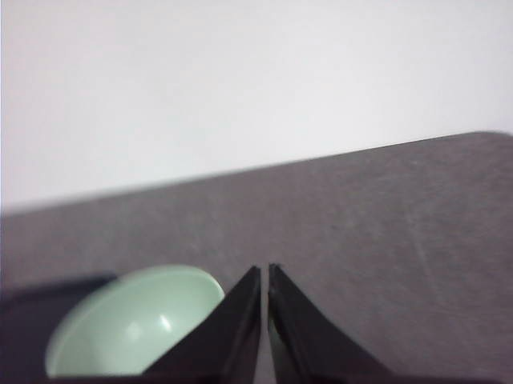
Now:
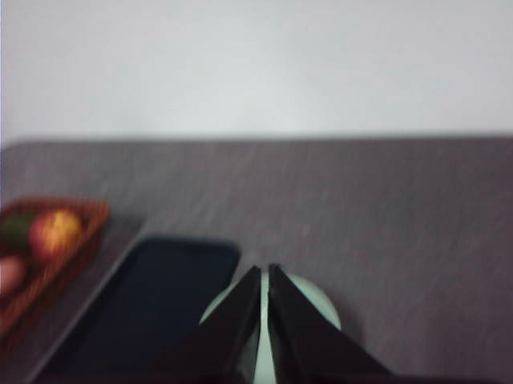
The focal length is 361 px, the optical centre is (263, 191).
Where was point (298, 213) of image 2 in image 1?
[188, 235]
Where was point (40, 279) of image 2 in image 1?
out of view
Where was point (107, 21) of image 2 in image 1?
out of view
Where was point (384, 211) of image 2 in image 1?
[271, 216]
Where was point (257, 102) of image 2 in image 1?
[139, 153]
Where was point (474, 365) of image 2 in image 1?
[369, 307]
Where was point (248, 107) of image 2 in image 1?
[130, 159]
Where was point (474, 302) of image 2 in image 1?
[358, 260]
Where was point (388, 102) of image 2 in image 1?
[261, 134]
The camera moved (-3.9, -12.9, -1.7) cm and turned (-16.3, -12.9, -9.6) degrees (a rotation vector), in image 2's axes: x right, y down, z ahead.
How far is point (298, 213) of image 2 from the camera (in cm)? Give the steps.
In image 1: (188, 235)
Lens distortion: small
Corrected for the turn = (188, 235) rotated by (16.3, 12.9, 9.6) degrees = (273, 126)
Parallax in y = 126 - 213 = -87 px
Pixels from centre = 126 - 191 = -65 px
Depth = (focal length · move down - pixels from centre · move ahead) / parallax = (361 · (-12.9) - (-65) · (-1.7)) / (-87) = (-4656.9 - 110.5) / (-87) = -4767.4 / (-87) = 54.8 cm
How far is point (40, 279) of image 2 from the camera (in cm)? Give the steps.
In image 1: out of view, so can't triangulate
Estimated depth ≈ 42.7 cm
